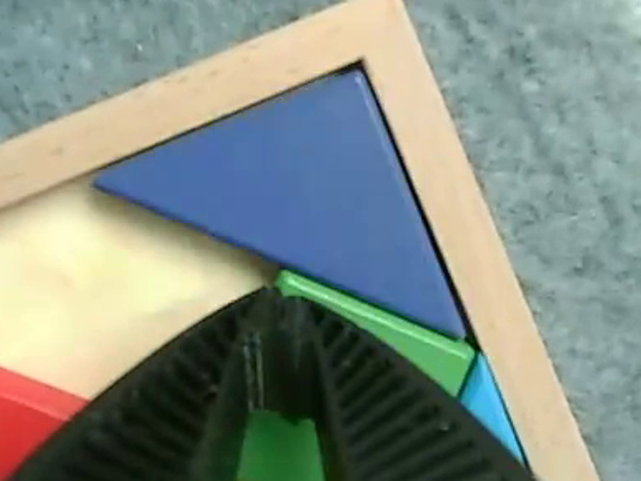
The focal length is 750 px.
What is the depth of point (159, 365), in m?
0.10
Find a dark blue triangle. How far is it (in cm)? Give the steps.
Pixel: (293, 178)
Edge pixels: (277, 261), (356, 71)
Size in the image = √((356 − 277)² + (261 − 71)²) = 206 px
Physical size ≈ 3.4 cm
Depth = focal length × physical size / size in the image = 750 × 3.4 / 206 = 12.4 cm
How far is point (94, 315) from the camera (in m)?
0.13
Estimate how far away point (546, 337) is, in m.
0.14
